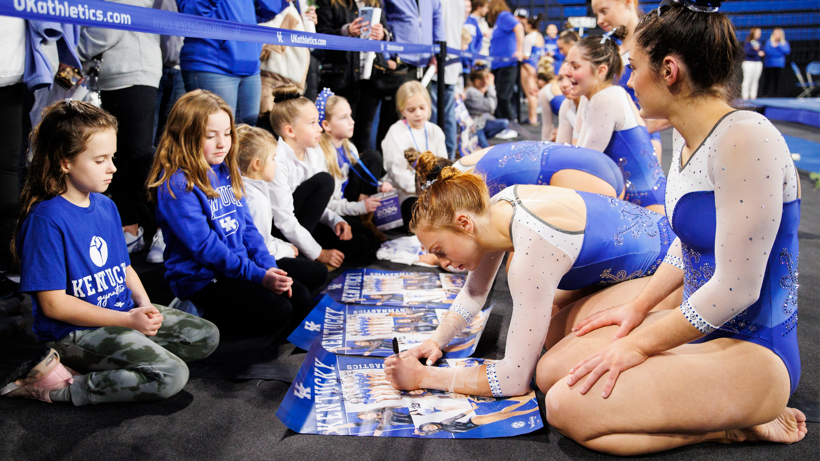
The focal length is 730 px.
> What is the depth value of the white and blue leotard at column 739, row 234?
4.2 feet.
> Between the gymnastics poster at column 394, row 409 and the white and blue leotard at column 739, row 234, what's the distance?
About 2.6 feet.
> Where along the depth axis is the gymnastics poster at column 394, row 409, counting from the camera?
Its depth is about 5.2 feet.
